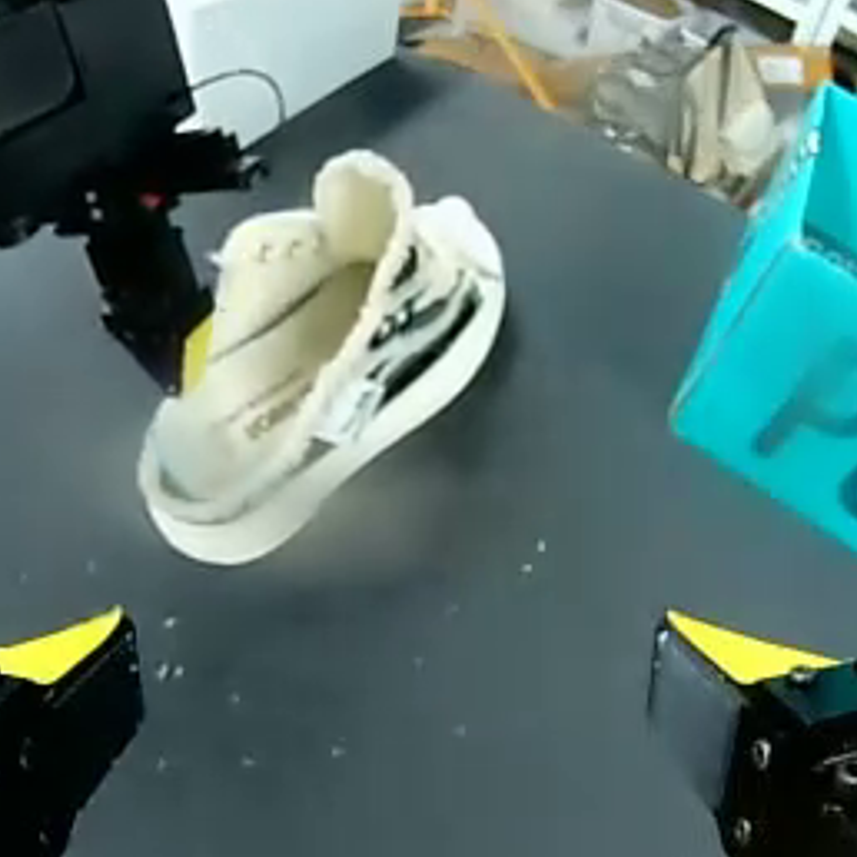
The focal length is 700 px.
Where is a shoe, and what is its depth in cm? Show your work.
Pixel: (373, 360)
Edges: (220, 258), (384, 451)
Size in the image = √((384 - 220)² + (451 - 258)²) = 253 px
Physical size ≈ 12.3 cm
Depth = focal length × physical size / size in the image = 700 × 12.3 / 253 = 34.0 cm
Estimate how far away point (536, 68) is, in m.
2.16
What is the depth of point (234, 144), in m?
0.24
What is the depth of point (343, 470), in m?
0.33
